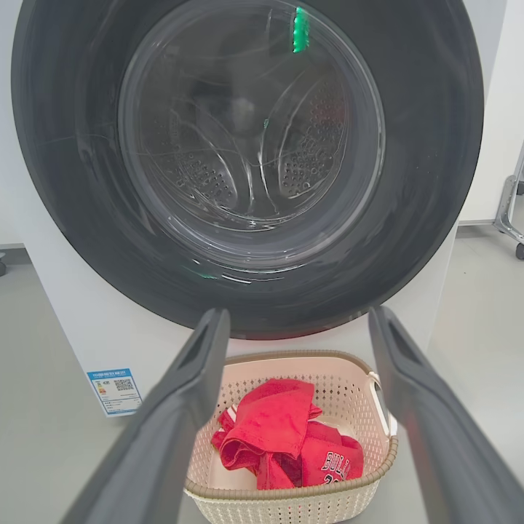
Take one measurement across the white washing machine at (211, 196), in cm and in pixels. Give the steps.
Actual size ≈ 51.4 cm
Endpoints: (9, 196), (465, 196)
Apparent size = 465 - 9 = 456 px
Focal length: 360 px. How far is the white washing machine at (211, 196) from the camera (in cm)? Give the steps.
Distance = focal length * actual size / apparent size = 360 * 51.4 / 456 = 40.6 cm
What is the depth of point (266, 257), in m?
0.488
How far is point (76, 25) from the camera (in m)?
0.316
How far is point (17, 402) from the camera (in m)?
0.652
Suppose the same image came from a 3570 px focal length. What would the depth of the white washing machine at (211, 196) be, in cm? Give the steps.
Distance = focal length * actual size / apparent size = 3570 * 51.4 / 456 = 402.4 cm
